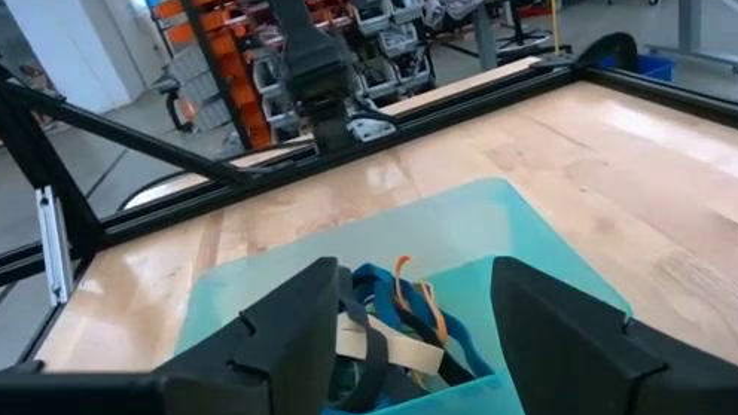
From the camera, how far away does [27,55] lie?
4.707 meters

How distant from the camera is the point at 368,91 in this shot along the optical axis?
2278 millimetres

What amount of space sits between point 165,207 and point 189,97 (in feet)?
7.515

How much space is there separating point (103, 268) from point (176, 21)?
2230 mm

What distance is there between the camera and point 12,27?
4.603m

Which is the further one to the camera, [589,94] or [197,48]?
[197,48]

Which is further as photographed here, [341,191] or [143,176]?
[143,176]

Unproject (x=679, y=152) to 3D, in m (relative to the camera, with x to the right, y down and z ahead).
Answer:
(0.295, -0.052, 0.455)

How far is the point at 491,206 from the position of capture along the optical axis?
15.15 inches

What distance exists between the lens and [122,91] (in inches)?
197.72

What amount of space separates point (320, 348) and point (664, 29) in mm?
3757

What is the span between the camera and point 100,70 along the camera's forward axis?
4903 millimetres

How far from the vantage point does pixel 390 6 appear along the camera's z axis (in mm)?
2102

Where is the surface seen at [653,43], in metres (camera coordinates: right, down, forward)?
(1.758, -1.010, 2.930)

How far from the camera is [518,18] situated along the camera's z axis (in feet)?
11.781

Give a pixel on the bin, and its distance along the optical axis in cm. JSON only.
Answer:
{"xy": [514, 222], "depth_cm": 37.1}

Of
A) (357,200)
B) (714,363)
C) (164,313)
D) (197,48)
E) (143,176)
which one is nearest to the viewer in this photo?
(714,363)
